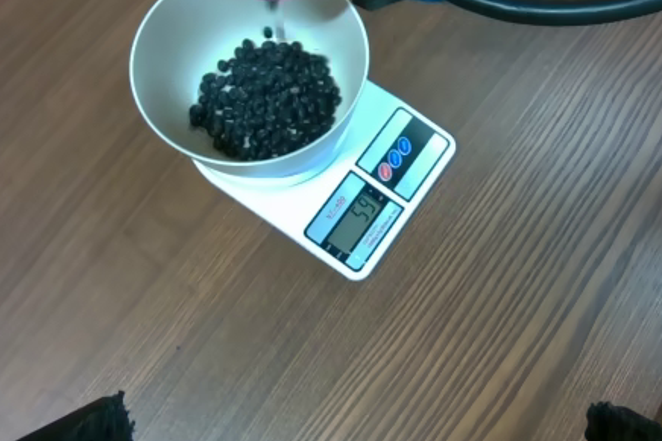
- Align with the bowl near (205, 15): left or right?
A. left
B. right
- A. left
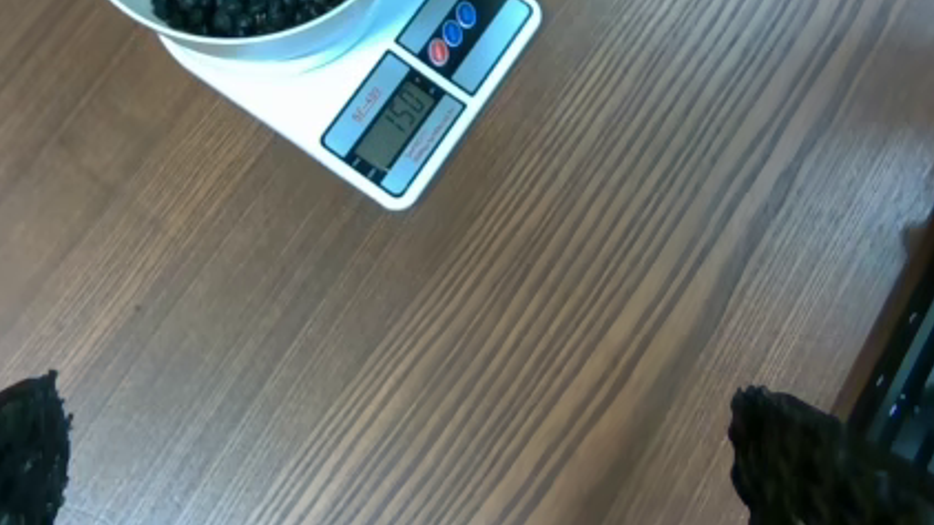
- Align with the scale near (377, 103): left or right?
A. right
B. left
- B. left
